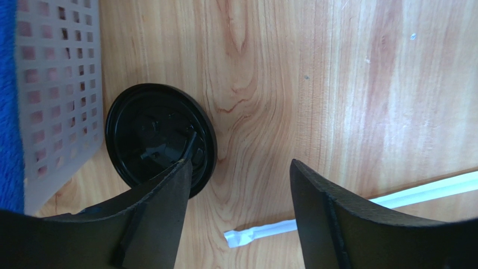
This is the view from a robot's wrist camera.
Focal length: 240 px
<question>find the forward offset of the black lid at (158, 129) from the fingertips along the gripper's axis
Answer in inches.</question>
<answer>2 in</answer>
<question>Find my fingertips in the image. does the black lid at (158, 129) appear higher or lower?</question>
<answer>Higher</answer>
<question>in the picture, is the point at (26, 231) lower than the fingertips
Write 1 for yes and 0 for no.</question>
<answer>1</answer>
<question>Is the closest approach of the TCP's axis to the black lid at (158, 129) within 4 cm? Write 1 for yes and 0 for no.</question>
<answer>0</answer>
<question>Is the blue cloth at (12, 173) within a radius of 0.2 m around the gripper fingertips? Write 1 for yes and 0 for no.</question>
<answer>1</answer>
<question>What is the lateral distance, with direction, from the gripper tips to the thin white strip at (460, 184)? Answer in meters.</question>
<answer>Right by 0.15 m</answer>
